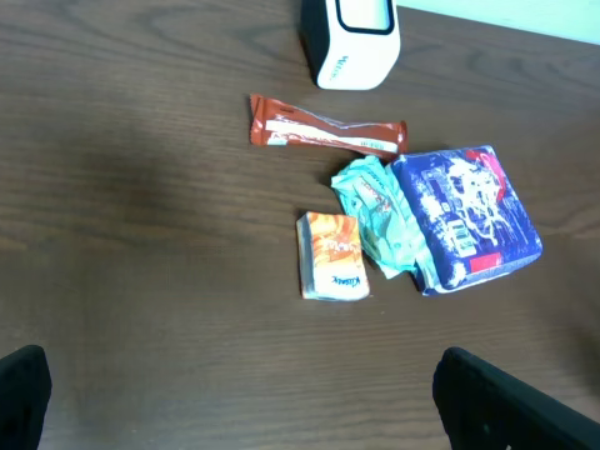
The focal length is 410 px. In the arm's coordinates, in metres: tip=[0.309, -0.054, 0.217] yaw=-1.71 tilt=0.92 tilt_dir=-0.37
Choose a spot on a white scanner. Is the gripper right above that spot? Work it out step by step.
White scanner: at (348, 26)
Going straight down, the gripper lands at: (148, 398)
Error right in the picture ≈ 0.155 m
Error up in the picture ≈ 0.342 m
Picture right, in the arm's axes = (cos(yaw), sin(yaw)) = (cos(-1.71), sin(-1.71)) = (-0.139, -0.990)
Picture up, in the arm's axes = (-sin(yaw), cos(yaw)) = (0.990, -0.139)
Move = error right × picture right + error up × picture up = 0.155 × (-0.139, -0.990) + 0.342 × (0.990, -0.139) = (0.317, -0.201) m
New position = tip + move = (0.309, -0.054) + (0.317, -0.201) = (0.626, -0.255) m
Length of the move = √(0.317² + (-0.201)²) = 0.375 m
Lined up (within 0.02 m)? 0.375 ≥ 0.02, so no
